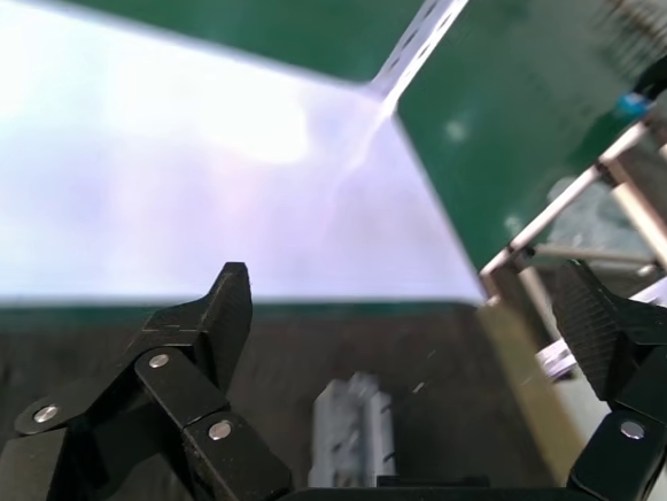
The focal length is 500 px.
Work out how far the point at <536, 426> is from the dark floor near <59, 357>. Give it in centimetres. 25.8
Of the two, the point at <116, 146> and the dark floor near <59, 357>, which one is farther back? point at <116, 146>
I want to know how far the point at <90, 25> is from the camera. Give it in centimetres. 51.9
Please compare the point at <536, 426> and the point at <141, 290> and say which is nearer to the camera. point at <536, 426>
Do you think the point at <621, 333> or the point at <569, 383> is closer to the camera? point at <621, 333>
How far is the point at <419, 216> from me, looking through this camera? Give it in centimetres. 58.5
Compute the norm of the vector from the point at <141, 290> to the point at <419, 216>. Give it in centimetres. 32.3
